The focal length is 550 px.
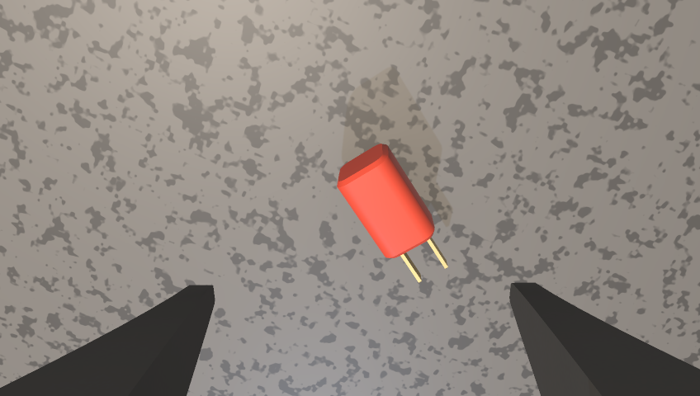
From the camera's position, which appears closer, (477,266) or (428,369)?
(477,266)

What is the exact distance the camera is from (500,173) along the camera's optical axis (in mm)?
231

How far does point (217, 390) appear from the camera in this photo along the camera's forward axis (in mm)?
278

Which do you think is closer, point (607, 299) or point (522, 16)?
point (522, 16)

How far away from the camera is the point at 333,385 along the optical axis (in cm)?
27.4

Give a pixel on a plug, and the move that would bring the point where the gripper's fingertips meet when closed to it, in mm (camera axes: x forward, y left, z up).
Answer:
(388, 205), offset (67, -12, 22)

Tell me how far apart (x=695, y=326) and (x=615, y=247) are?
0.058 m

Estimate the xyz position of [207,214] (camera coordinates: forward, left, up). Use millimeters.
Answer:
(243, 63, -7)

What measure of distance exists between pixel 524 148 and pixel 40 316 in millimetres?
238

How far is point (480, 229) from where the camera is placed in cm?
24.1

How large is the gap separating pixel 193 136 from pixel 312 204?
0.189 feet

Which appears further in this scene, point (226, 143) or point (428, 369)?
point (428, 369)

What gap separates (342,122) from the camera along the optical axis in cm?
22.6

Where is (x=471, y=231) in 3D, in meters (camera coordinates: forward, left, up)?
(0.241, -0.053, -0.015)

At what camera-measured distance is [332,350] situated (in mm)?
266

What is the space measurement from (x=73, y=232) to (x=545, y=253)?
212mm

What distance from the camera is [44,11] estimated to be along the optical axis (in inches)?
8.48

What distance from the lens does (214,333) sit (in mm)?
266
